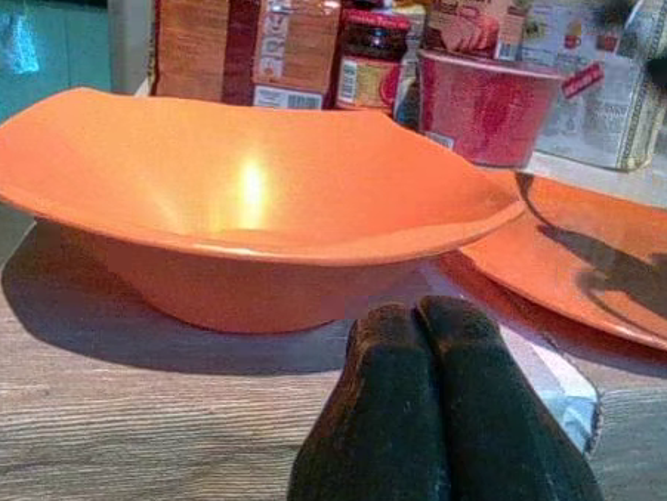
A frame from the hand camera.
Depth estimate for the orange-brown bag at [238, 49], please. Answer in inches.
19.6 in
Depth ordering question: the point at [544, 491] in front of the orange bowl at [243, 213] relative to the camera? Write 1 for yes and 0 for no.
1
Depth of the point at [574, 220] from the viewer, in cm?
33.2 cm
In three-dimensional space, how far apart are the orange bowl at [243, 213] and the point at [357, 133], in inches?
2.7 in
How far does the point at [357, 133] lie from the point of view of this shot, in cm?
29.0 cm
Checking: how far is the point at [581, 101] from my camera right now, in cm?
51.0 cm
